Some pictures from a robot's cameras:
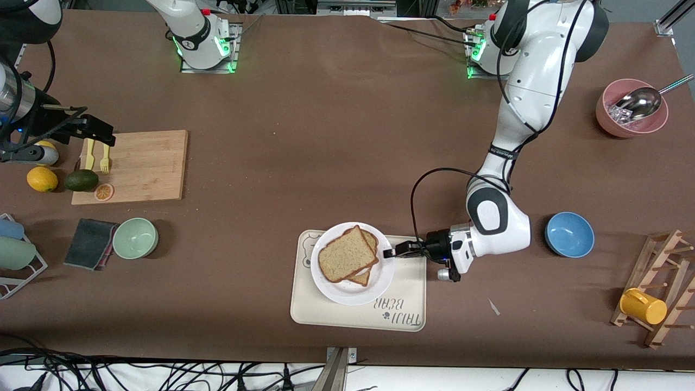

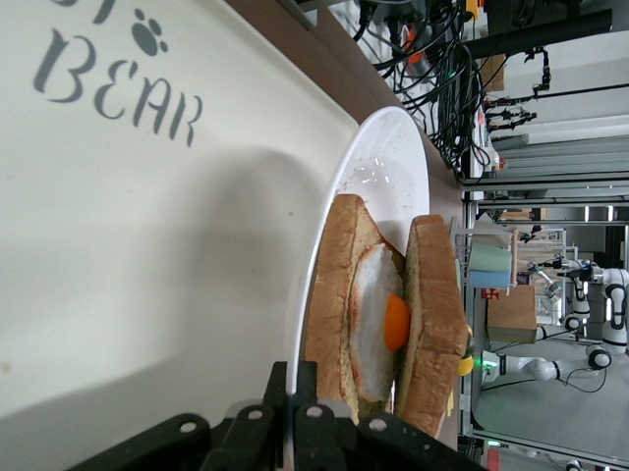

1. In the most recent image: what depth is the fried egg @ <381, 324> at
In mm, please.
190 millimetres
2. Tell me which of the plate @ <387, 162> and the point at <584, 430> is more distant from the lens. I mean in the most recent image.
The point at <584, 430>
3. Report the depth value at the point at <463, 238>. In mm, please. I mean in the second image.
1130 millimetres
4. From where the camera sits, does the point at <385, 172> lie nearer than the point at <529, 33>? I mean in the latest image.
Yes
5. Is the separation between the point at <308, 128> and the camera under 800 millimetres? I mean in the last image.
Yes
